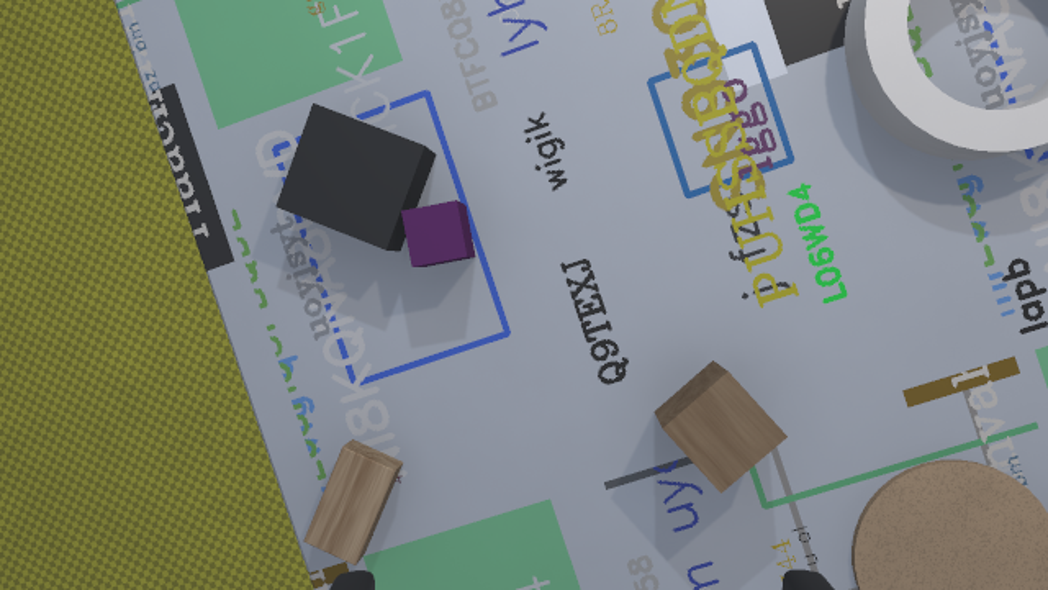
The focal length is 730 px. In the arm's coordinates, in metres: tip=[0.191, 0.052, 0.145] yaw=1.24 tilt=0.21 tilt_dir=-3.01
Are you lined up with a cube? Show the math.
Cube: at (438, 233)
Where the gripper would land: (583, 374)
Error right in the image ≈ -0.065 m
Error up in the image ≈ 0.066 m
Image right, in the arm's axes = (cos(yaw), sin(yaw)) = (cos(1.24), sin(1.24)) = (0.325, 0.946)
Image up, in the arm's axes = (-sin(yaw), cos(yaw)) = (-0.946, 0.325)
Move = error right × image right + error up × image up = -0.065 × (0.325, 0.946) + 0.066 × (-0.946, 0.325) = (-0.084, -0.040) m
Goal = tip + move = (0.191, 0.052) + (-0.084, -0.040) = (0.107, 0.012) m
Length of the move = √((-0.084)² + (-0.040)²) = 0.093 m
Lined up (within 0.02 m)? 0.093 ≥ 0.02, so no
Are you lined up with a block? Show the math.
Block: at (719, 426)
Where the gripper would land: (583, 374)
Error right in the image ≈ 0.056 m
Error up in the image ≈ -0.017 m
Image right, in the arm's axes = (cos(yaw), sin(yaw)) = (cos(1.24), sin(1.24)) = (0.325, 0.946)
Image up, in the arm's axes = (-sin(yaw), cos(yaw)) = (-0.946, 0.325)
Move = error right × image right + error up × image up = 0.056 × (0.325, 0.946) + (-0.017) × (-0.946, 0.325) = (0.034, 0.047) m
Goal = tip + move = (0.191, 0.052) + (0.034, 0.047) = (0.225, 0.099) m
Length of the move = √(0.034² + 0.047²) = 0.058 m
Lined up (within 0.02 m)? 0.058 ≥ 0.02, so no
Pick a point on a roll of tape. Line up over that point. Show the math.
Roll of tape: at (921, 104)
Where the gripper would land: (583, 374)
Error right in the image ≈ 0.141 m
Error up in the image ≈ 0.119 m
Image right, in the arm's axes = (cos(yaw), sin(yaw)) = (cos(1.24), sin(1.24)) = (0.325, 0.946)
Image up, in the arm's axes = (-sin(yaw), cos(yaw)) = (-0.946, 0.325)
Move = error right × image right + error up × image up = 0.141 × (0.325, 0.946) + 0.119 × (-0.946, 0.325) = (-0.067, 0.172) m
Goal = tip + move = (0.191, 0.052) + (-0.067, 0.172) = (0.124, 0.224) m
Length of the move = √((-0.067)² + 0.172²) = 0.185 m
Lined up already (within 0.02 m)? 0.185 ≥ 0.02, so no
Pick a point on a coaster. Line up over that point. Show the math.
Coaster: at (952, 531)
Where the gripper would land: (583, 374)
Error right in the image ≈ 0.166 m
Error up in the image ≈ -0.069 m
Image right, in the arm's axes = (cos(yaw), sin(yaw)) = (cos(1.24), sin(1.24)) = (0.325, 0.946)
Image up, in the arm's axes = (-sin(yaw), cos(yaw)) = (-0.946, 0.325)
Move = error right × image right + error up × image up = 0.166 × (0.325, 0.946) + (-0.069) × (-0.946, 0.325) = (0.119, 0.135) m
Goal = tip + move = (0.191, 0.052) + (0.119, 0.135) = (0.310, 0.187) m
Length of the move = √(0.119² + 0.135²) = 0.180 m
Lined up already (within 0.02 m)? 0.180 ≥ 0.02, so no
